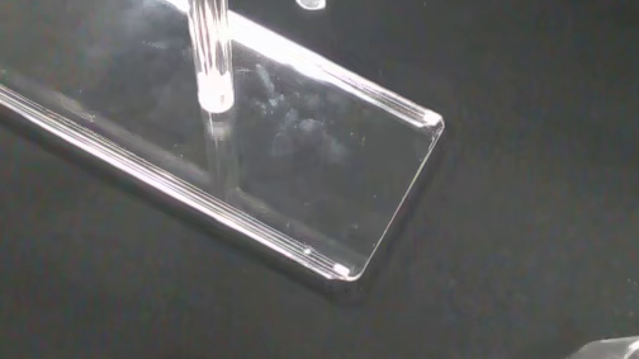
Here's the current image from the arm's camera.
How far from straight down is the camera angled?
27 deg
